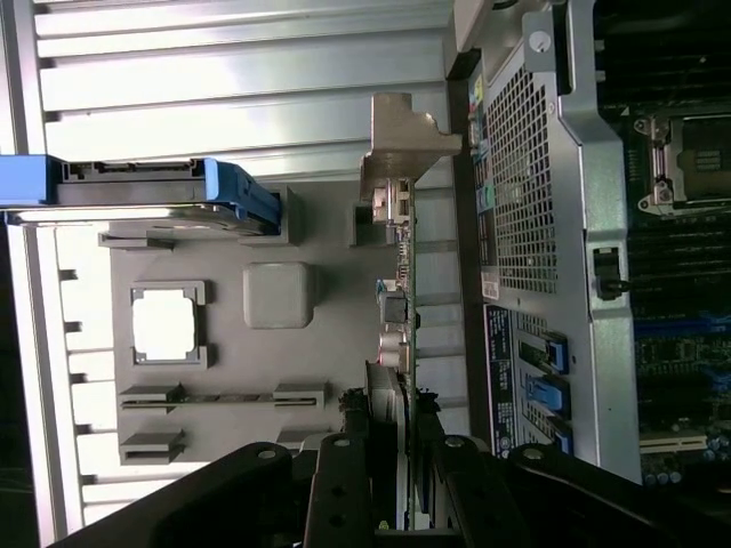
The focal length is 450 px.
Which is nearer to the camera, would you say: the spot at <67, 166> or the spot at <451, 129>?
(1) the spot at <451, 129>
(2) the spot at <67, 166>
2

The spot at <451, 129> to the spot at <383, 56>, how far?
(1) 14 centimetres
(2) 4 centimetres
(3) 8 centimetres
3

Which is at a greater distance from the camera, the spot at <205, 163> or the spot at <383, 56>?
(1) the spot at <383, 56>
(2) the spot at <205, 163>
1

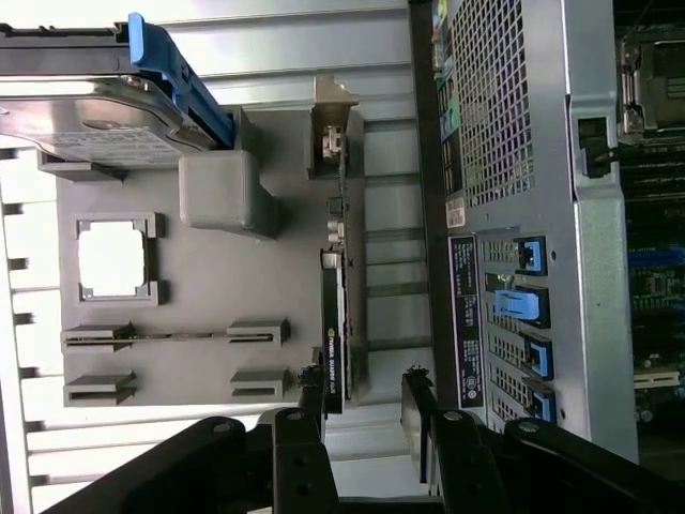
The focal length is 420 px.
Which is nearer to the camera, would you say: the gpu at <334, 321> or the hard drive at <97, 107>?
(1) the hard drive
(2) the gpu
1

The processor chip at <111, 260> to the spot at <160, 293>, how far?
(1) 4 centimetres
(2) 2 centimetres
1

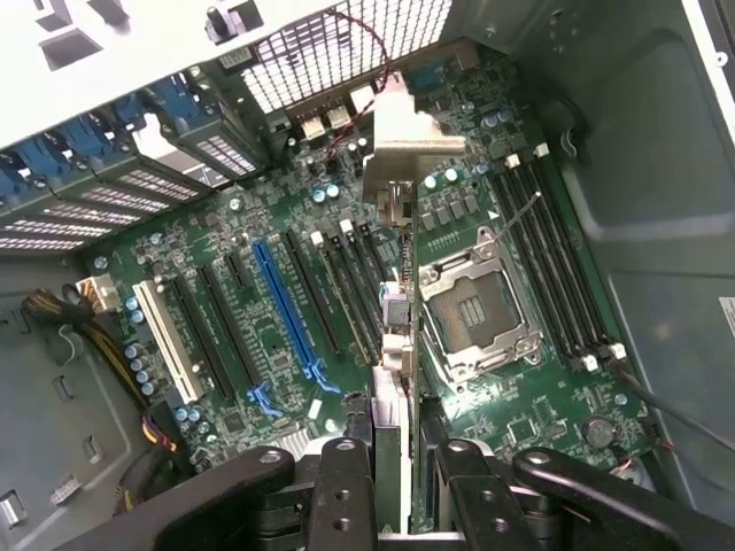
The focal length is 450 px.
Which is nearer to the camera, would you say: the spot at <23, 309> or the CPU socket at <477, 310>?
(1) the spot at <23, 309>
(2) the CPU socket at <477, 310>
1

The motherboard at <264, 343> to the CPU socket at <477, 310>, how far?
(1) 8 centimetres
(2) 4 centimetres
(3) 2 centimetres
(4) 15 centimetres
4

